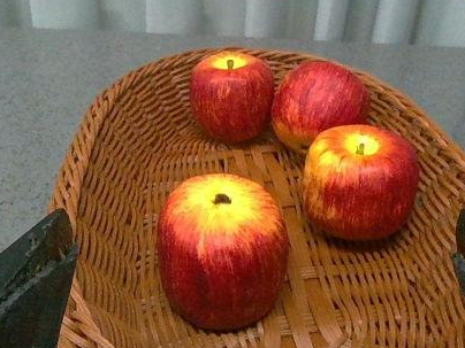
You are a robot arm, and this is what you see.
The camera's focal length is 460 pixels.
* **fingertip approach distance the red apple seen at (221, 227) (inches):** 3
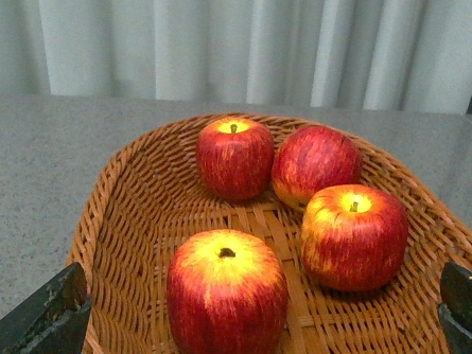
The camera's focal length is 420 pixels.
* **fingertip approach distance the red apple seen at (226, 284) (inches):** 3
